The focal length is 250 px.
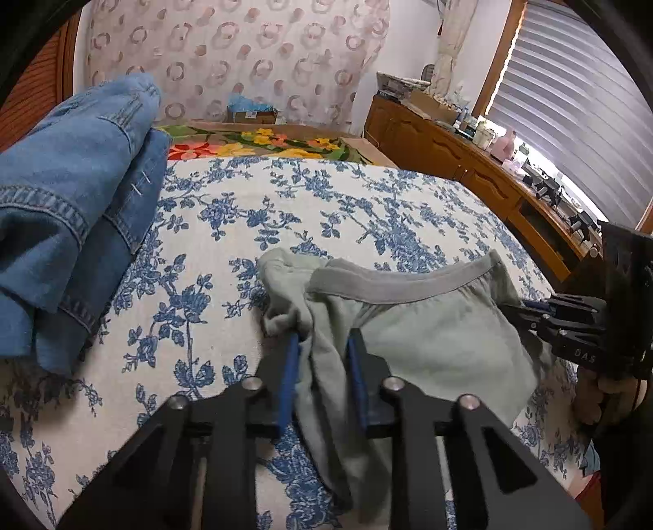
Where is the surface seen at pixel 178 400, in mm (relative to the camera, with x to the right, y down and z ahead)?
(-48, 43, 64)

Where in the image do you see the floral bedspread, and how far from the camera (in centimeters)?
(367, 203), 25.1 centimeters

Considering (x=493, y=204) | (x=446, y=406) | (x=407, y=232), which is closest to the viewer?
(x=446, y=406)

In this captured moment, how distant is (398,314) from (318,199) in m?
0.138

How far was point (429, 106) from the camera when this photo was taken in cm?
135.5

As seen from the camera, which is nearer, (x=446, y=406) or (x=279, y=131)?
(x=446, y=406)

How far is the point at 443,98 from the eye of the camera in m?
1.427

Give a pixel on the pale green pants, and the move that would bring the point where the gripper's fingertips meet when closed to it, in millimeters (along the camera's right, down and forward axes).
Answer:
(429, 326), offset (68, 2, 19)

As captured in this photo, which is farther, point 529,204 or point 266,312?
point 529,204

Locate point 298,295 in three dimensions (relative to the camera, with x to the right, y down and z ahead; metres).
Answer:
(-0.013, 0.013, 0.128)

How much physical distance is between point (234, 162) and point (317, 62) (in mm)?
1861

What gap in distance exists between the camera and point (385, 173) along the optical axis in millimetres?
324

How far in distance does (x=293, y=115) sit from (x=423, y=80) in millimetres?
1244

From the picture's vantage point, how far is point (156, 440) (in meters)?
0.048

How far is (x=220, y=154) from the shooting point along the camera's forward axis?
0.845 meters

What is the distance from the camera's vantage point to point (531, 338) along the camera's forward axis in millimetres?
164

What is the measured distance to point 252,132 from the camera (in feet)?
3.383

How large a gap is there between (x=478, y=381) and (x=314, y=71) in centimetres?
207.9

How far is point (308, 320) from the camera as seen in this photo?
0.120 metres
